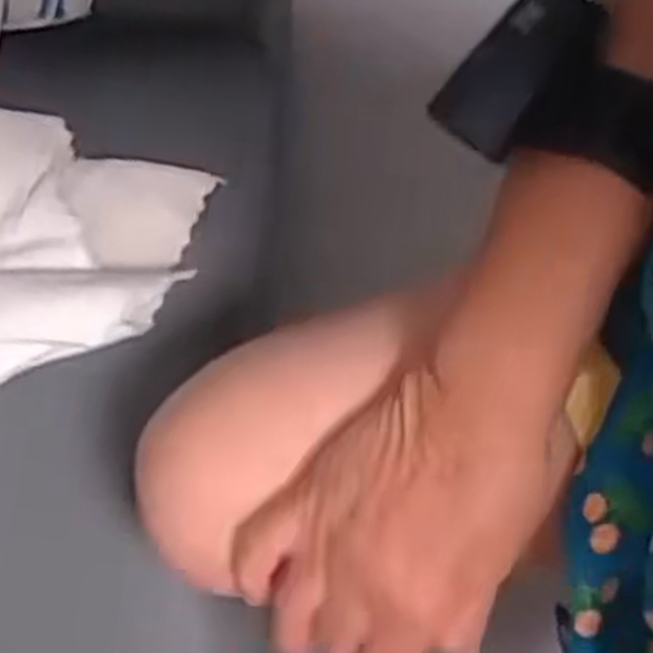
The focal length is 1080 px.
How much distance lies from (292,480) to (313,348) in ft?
0.19

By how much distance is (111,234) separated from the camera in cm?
57.7

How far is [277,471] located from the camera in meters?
0.46

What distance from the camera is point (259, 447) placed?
461 millimetres

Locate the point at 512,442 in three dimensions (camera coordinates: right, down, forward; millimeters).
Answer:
(70, 43, 410)

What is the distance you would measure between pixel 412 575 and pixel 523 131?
6.64 inches

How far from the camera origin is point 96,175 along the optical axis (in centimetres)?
57.6

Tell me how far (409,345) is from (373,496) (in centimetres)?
6.6

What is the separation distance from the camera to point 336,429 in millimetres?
446

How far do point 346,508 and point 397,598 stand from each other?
37 millimetres

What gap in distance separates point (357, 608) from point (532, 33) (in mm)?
227

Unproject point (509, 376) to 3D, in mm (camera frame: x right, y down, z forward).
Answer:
(70, 18, 413)

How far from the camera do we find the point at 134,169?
0.58 metres

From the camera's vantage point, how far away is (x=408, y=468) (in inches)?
16.13

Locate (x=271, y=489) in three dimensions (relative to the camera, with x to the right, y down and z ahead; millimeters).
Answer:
(-23, 66, 457)

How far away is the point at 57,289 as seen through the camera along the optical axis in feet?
1.79

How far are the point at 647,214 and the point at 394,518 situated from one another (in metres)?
0.14

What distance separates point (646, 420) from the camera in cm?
42.0
